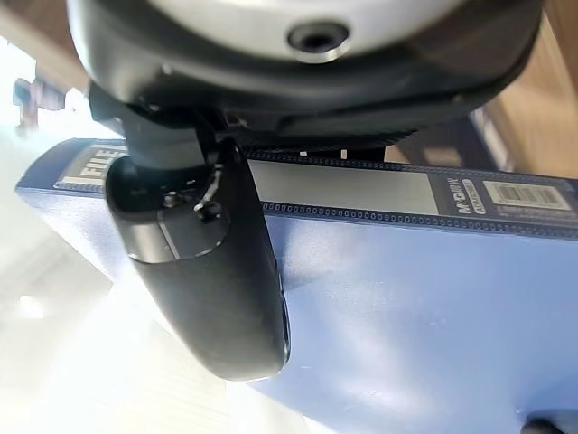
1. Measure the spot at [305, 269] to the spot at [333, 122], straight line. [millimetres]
around 60 mm
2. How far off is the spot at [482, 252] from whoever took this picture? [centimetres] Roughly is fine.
around 9 cm
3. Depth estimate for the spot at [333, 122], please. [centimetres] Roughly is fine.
around 6 cm
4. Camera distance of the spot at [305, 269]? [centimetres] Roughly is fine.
around 11 cm
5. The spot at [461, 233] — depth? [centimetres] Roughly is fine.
around 9 cm
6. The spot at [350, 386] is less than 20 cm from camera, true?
yes
